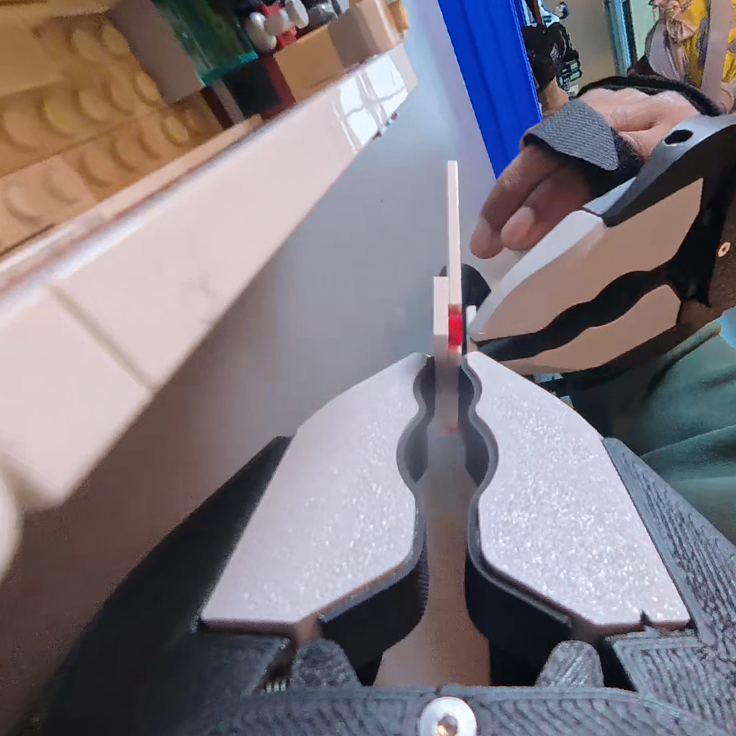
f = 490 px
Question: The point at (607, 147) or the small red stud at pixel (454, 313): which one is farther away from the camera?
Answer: Farther: the point at (607, 147)

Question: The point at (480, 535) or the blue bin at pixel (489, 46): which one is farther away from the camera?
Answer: Farther: the blue bin at pixel (489, 46)

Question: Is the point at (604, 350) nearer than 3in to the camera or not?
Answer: no

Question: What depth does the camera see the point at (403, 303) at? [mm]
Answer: 250mm or so.

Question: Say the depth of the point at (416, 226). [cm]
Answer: 29.9cm.

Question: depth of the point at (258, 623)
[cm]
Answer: 6.5cm or so.

